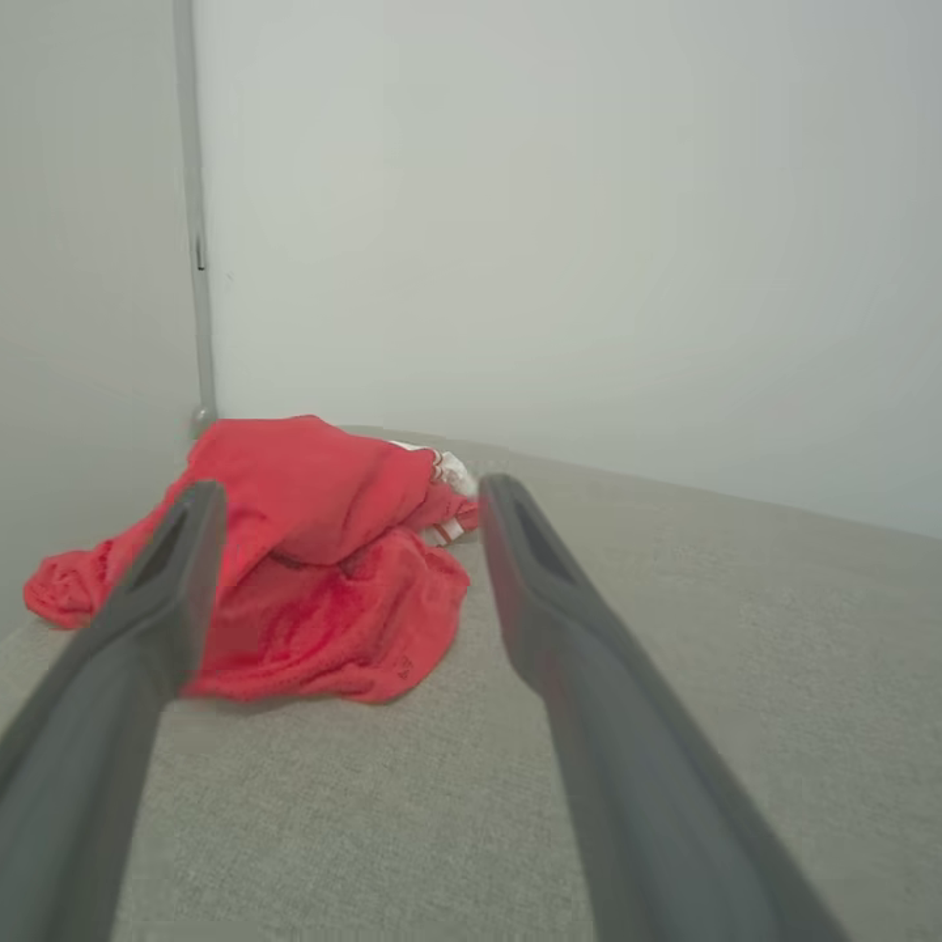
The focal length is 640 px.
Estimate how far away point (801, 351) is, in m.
0.62
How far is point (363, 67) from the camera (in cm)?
68.9
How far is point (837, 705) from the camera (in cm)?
29.2
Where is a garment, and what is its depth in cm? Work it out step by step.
Pixel: (319, 576)
Edge pixels: (231, 700), (268, 420)
Apparent size = √((268 - 231)² + (700 - 420)²) = 282 px
Real size ≈ 13.9 cm
Depth = focal length × real size / apparent size = 640 × 13.9 / 282 = 31.5 cm
